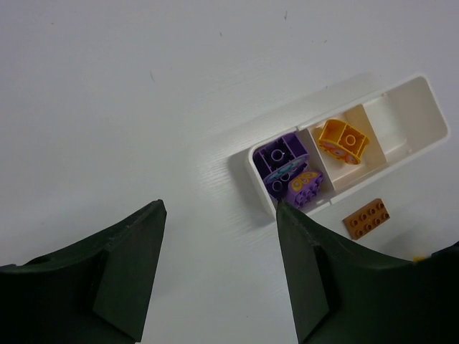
If y increases upward from the bottom of the image, is the y of the brown lego at (374, 214) minus the y of the yellow lego at (341, 140) positive or negative? Answer: negative
Poking the brown lego at (374, 214) so it moves toward the image's vertical centre line: right or left side? Answer: right
If pixels are streamed from the bottom row upward, does the yellow lego at (341, 140) arrive before the brown lego at (374, 214)? Answer: no
